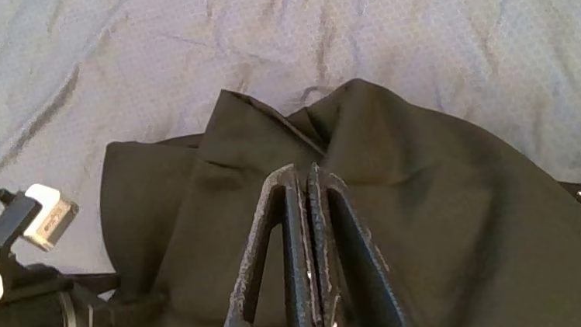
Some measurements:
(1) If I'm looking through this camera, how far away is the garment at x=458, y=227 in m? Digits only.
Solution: 0.330
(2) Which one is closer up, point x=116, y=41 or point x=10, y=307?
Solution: point x=10, y=307
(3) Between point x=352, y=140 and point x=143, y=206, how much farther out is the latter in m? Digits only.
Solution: 0.073
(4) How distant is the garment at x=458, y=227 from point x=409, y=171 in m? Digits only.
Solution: 0.056
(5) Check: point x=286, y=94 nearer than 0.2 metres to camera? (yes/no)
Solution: No
